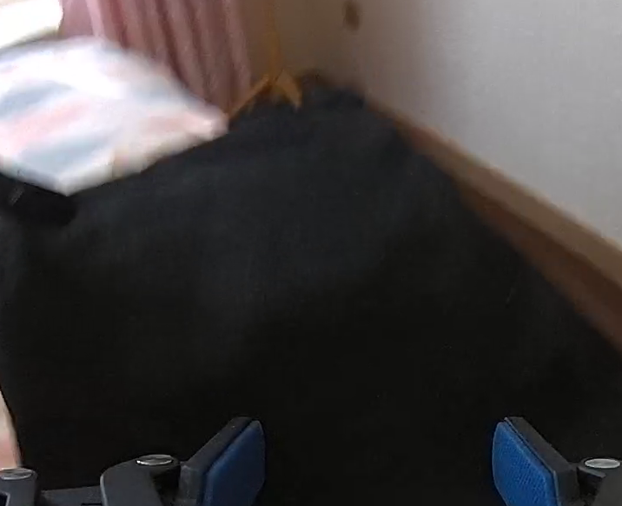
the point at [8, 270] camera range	27.4 centimeters
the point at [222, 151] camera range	32.9 centimeters
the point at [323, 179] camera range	28.3 centimeters
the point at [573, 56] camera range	108.9 centimeters
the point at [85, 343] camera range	23.2 centimeters
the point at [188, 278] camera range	24.7 centimeters
